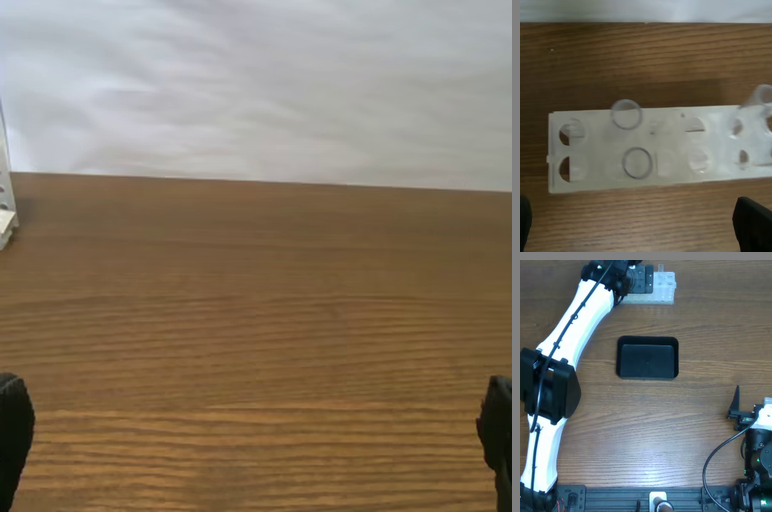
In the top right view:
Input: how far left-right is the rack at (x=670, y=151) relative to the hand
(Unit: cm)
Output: Right 2.4cm
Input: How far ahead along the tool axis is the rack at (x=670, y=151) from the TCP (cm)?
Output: Approximately 6.6cm
